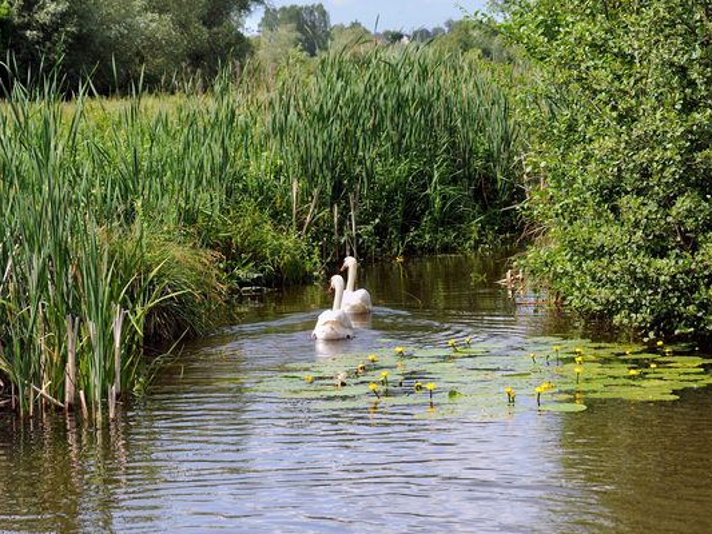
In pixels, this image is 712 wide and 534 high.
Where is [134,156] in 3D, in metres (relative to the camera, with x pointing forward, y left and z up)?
(21.33, 2.07, 1.03)

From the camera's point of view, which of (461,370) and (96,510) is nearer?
(96,510)

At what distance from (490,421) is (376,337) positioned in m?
6.27

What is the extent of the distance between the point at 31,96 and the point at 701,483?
6.86 m

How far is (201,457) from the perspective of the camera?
13307 mm

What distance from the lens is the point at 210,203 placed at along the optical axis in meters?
24.3

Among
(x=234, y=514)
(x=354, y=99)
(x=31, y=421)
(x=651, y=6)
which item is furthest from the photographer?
(x=354, y=99)

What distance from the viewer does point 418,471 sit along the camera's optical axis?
12.4 m

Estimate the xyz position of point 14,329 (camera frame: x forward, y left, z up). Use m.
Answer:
(15.03, 2.25, -0.41)

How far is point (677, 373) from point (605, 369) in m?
0.58

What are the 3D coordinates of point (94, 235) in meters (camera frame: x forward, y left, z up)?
(14.69, 1.68, 0.20)

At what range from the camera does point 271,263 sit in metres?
26.2

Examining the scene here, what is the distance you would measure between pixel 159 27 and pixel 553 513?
5505 centimetres

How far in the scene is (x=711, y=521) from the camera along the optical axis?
11.0 metres

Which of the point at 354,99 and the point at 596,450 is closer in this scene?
the point at 596,450

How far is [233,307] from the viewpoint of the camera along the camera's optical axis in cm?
2372

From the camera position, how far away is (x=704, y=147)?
59.7 ft

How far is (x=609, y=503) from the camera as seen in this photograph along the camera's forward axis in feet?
37.5

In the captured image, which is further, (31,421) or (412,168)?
(412,168)

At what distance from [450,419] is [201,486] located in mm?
2603

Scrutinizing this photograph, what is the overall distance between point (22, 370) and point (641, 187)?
231 inches

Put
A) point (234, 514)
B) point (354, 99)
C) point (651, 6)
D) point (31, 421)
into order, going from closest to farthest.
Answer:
point (234, 514) → point (31, 421) → point (651, 6) → point (354, 99)

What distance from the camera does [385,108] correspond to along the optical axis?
29774 millimetres
